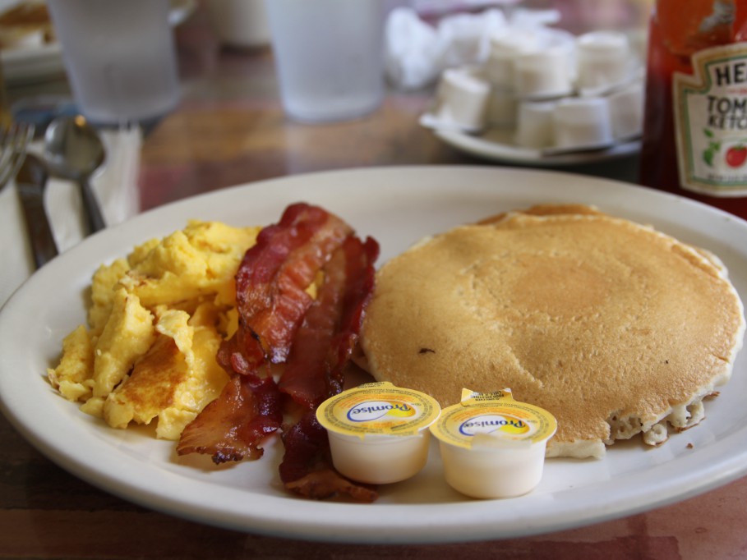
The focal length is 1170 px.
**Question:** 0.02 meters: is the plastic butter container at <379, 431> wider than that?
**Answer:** yes

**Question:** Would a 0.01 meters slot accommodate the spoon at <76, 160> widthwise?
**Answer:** no

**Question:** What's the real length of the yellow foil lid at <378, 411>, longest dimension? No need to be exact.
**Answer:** 0.04 meters

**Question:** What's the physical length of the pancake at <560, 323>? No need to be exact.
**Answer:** 0.14 meters

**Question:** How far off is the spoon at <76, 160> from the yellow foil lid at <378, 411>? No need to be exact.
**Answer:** 0.33 meters

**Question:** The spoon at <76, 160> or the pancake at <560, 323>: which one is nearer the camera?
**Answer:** the pancake

